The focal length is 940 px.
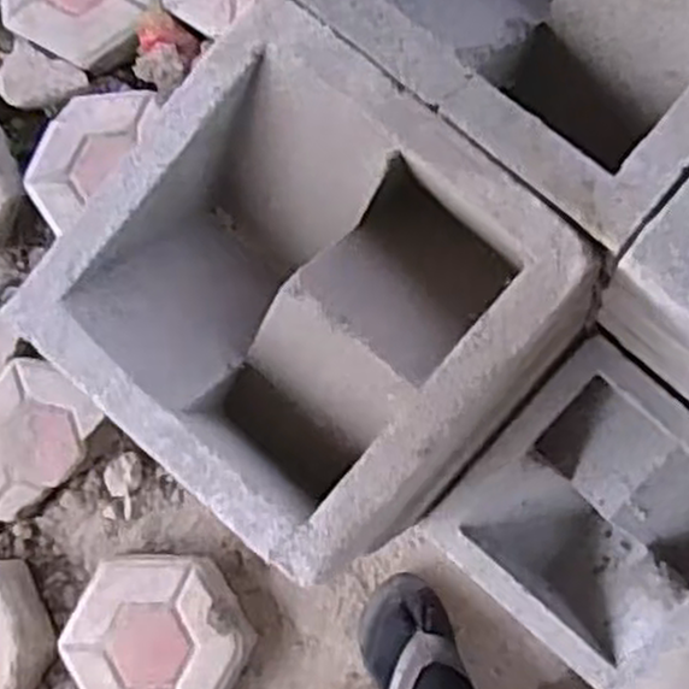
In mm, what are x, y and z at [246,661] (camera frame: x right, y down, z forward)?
(-119, 382, 1109)

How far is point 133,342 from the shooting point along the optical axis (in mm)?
450

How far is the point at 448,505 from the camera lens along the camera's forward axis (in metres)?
0.69

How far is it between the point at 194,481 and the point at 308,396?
6.7 centimetres

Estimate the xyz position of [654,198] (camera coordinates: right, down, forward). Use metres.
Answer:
(0.129, -0.061, 0.388)

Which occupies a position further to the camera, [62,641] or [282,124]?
[62,641]

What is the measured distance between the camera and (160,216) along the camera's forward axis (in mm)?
465

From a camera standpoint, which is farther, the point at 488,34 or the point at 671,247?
the point at 488,34

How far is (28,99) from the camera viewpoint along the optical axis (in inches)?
47.90

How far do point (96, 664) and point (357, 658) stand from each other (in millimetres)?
302

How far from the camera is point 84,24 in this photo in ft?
3.95

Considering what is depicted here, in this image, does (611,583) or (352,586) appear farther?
(352,586)

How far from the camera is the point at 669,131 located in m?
0.39

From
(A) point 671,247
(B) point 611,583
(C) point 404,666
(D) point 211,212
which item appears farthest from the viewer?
(C) point 404,666

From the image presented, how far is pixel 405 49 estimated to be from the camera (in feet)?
1.38

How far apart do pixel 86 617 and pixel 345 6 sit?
2.827 ft

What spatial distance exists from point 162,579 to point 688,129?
0.86 meters

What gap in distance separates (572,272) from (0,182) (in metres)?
0.99

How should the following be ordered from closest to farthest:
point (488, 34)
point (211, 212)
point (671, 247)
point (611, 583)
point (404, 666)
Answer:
point (671, 247) → point (488, 34) → point (211, 212) → point (611, 583) → point (404, 666)

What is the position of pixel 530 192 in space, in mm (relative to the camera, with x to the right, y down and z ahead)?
(80, -65, 405)

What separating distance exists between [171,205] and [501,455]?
330 millimetres

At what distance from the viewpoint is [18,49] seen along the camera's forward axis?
122.3 centimetres

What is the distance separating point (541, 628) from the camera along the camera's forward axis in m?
0.68
